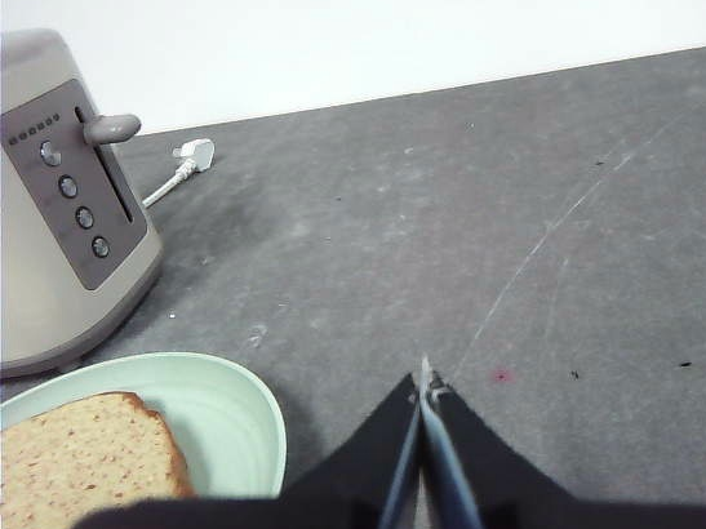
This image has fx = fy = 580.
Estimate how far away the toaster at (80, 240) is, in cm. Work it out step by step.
Real span ≈ 17.8 cm
Endpoints: (80, 75), (80, 355)
Apparent span = 355 - 75 = 280 px
Distance = focal length × real span / apparent span = 580 × 17.8 / 280 = 36.9 cm
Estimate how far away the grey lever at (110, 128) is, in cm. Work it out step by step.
Real span ≈ 3.5 cm
Endpoints: (83, 133), (140, 124)
Apparent span = √((140 - 83)² + (133 - 124)²) = 58 px
Distance = focal length × real span / apparent span = 580 × 3.5 / 58 = 35.0 cm
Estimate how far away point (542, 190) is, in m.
0.472
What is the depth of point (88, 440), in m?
0.285
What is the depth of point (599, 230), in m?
0.407
